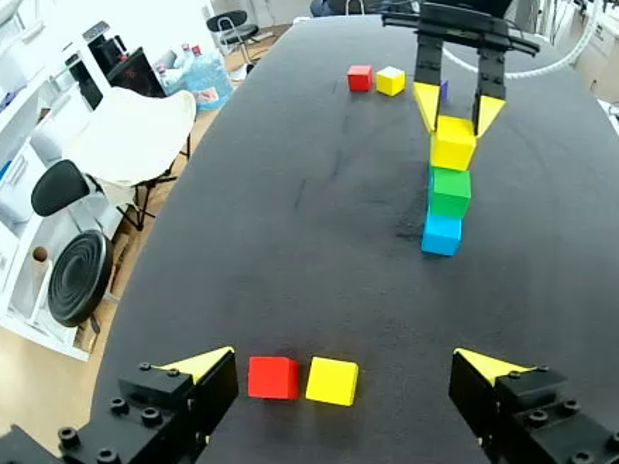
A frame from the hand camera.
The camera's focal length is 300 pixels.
Check if point (140, 165) is closer to camera than point (312, 327). True or false?
Answer: False
Check if point (246, 98) is closer to camera than point (220, 79). True or false?
Answer: True
Check if point (289, 9) is closer to camera than point (282, 222). True or false?
Answer: False
What distance is point (357, 10) from the camera at? Roughly is fine.
Answer: 1379 mm, roughly.
Measure how far point (282, 222) and point (357, 10) are from each other. Roughly is fine.
Answer: 1710 mm
